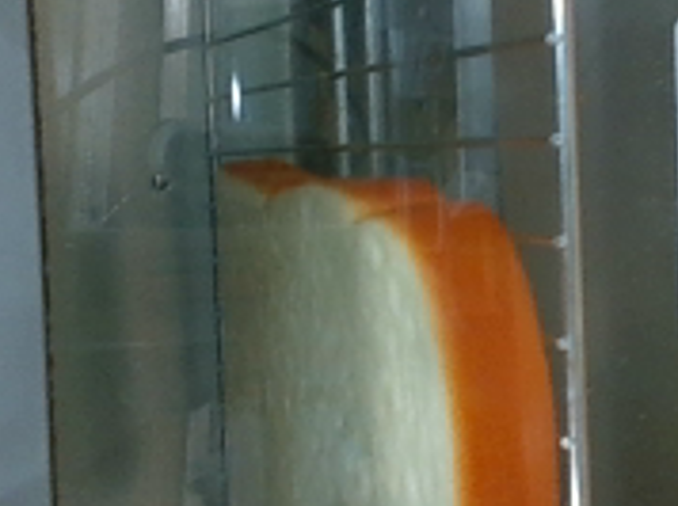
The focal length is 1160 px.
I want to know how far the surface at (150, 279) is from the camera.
16.3 in

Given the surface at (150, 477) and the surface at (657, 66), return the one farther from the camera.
the surface at (150, 477)

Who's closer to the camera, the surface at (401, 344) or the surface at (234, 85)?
the surface at (401, 344)

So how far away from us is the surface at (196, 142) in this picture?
16.2 in

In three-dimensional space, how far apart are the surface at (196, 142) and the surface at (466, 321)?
8.9 in

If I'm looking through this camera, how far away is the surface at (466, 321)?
8.0 in

